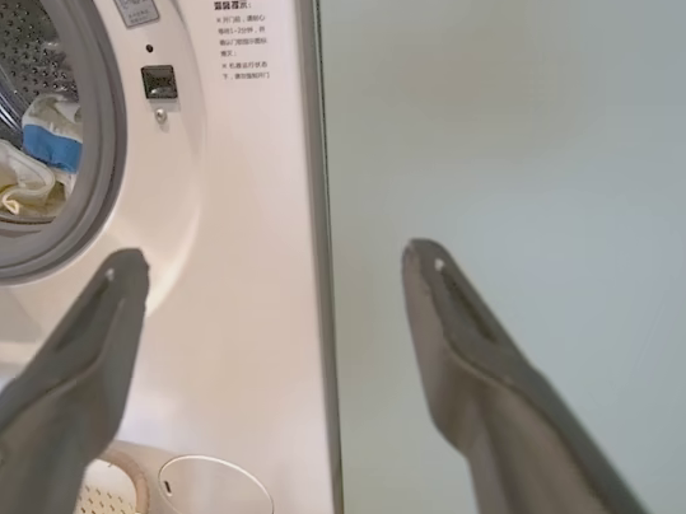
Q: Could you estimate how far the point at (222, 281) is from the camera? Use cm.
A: ~43.7cm
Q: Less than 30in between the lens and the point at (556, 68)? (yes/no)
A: yes
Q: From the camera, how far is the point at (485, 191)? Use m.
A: ~0.374m
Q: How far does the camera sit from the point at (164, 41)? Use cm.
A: ~35.8cm
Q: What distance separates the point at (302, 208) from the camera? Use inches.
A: ~15.5in
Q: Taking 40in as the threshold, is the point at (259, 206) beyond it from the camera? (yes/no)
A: no
